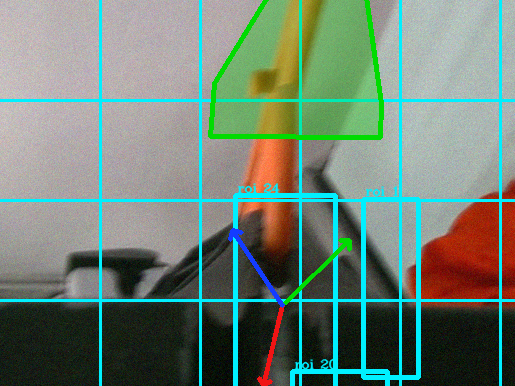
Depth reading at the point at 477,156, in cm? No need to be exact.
43 centimetres
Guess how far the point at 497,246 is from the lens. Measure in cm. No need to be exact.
33 centimetres
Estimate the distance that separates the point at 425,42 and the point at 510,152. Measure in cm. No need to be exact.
20 centimetres
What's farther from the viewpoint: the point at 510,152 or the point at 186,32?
The point at 186,32
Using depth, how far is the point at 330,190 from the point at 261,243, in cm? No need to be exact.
61 centimetres
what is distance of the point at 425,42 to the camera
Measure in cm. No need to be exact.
52 centimetres
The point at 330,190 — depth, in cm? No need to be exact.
71 centimetres
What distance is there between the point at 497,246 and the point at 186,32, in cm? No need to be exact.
47 centimetres
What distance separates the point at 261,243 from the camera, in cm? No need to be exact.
11 centimetres
